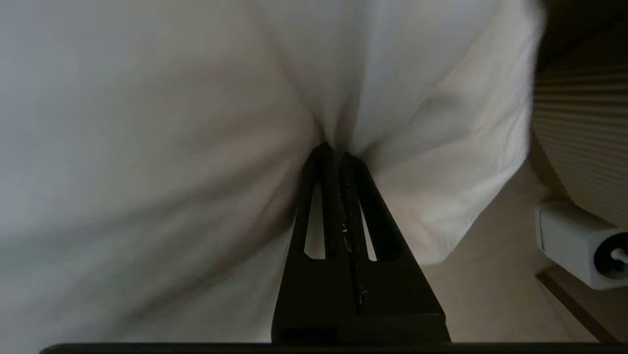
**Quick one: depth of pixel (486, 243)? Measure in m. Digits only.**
0.657

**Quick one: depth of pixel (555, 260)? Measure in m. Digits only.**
0.602

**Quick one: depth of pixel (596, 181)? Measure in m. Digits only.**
0.416

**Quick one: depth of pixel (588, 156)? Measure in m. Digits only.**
0.400

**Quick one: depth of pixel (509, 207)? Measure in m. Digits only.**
0.631

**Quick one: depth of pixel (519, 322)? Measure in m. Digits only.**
0.711

